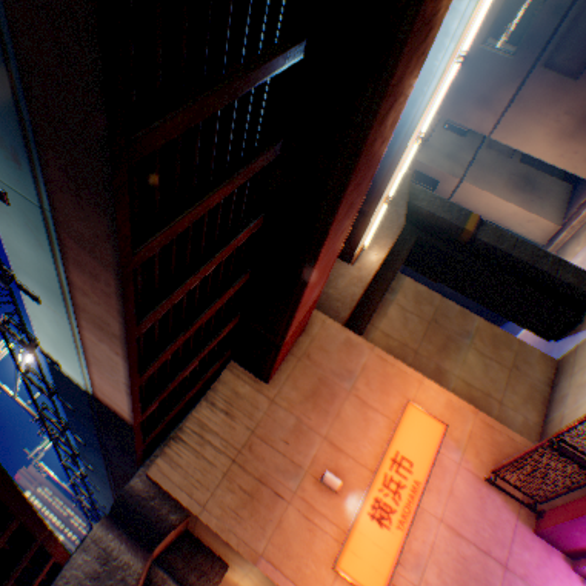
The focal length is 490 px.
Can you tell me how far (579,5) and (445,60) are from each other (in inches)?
648

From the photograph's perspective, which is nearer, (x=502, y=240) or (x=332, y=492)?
(x=332, y=492)

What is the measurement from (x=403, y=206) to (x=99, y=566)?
48.5 ft

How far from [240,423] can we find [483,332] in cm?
1108

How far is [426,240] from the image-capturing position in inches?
804

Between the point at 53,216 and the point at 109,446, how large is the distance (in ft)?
28.0

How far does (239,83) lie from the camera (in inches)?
214

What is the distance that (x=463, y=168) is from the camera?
103 feet

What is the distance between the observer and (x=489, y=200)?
3080 cm

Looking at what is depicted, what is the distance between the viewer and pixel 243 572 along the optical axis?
12567 mm

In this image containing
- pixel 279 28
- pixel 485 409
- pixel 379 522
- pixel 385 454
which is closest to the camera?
pixel 279 28

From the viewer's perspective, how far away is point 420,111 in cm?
1202

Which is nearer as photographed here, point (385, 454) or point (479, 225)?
point (385, 454)

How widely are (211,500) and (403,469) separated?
468cm

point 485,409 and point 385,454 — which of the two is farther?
point 485,409

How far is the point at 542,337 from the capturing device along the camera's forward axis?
2171cm

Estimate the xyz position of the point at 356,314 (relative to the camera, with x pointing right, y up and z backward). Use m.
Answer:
(2.01, -0.59, -17.68)

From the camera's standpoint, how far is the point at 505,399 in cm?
1857

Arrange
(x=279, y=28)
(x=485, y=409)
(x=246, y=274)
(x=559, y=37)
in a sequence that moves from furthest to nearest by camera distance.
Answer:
(x=559, y=37), (x=485, y=409), (x=246, y=274), (x=279, y=28)

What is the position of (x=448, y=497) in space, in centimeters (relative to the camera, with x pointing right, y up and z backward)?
(348, -464, -1313)

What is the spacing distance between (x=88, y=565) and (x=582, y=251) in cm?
2381

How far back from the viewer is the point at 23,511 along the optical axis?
7203mm

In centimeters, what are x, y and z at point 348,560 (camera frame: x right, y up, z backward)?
(103, -555, -1175)
